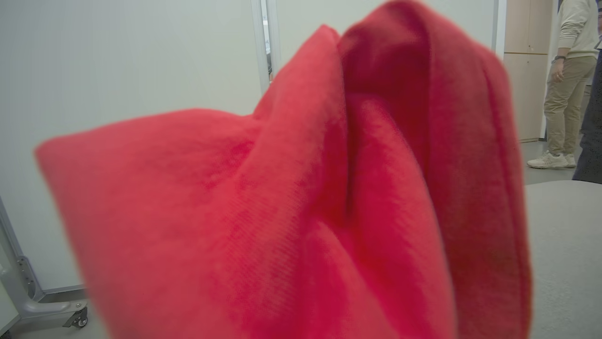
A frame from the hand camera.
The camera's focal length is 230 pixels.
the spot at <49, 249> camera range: 0.820 meters
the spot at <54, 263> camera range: 0.834 meters
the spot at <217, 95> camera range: 0.846 meters
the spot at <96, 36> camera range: 0.714 meters
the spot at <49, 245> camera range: 0.818 meters
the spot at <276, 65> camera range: 0.863 meters
